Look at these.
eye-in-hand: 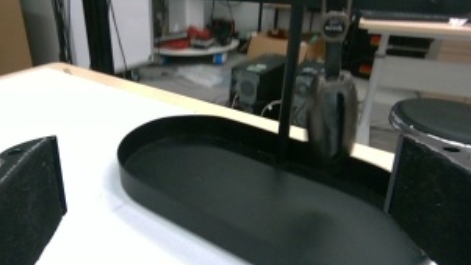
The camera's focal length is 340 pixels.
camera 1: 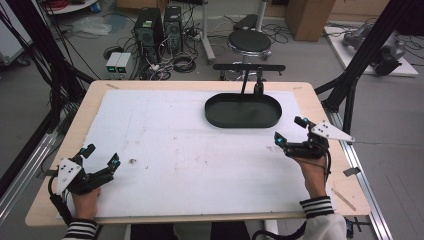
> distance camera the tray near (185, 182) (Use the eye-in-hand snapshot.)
about 350 millimeters
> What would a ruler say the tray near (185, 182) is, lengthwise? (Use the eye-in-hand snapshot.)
about 288 millimeters
